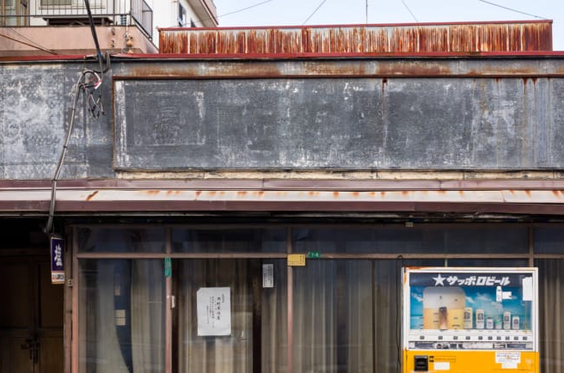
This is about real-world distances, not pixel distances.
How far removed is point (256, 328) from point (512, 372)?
3610 mm

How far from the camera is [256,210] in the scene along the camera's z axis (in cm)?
1247

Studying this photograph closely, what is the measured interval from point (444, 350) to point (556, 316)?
205cm

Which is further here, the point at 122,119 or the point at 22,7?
the point at 22,7

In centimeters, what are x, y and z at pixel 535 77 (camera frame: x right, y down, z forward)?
(357, -153, 1313)

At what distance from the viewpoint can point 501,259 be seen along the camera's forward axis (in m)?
13.0

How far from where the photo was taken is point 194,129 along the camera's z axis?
1357 centimetres

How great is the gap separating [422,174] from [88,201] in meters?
4.62

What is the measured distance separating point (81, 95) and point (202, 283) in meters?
3.22

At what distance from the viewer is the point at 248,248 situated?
13.3 m

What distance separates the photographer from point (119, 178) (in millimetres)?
13628

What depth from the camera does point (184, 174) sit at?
13.6m

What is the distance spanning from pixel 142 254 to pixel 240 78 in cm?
287

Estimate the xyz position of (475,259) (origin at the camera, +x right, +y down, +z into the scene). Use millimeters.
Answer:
(2696, 1010, 13018)

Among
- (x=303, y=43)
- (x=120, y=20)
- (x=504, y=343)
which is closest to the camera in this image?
(x=504, y=343)

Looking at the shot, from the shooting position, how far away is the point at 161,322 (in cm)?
1345

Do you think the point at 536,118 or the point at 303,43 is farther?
the point at 303,43

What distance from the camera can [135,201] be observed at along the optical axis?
12627mm

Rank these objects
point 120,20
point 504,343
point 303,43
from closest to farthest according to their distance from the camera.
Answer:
point 504,343 < point 303,43 < point 120,20

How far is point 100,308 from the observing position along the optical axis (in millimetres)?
13524

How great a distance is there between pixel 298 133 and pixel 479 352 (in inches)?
155

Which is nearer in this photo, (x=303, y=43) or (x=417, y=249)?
(x=417, y=249)

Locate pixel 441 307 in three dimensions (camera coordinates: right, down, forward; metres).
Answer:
(2.06, 1.56, 12.13)
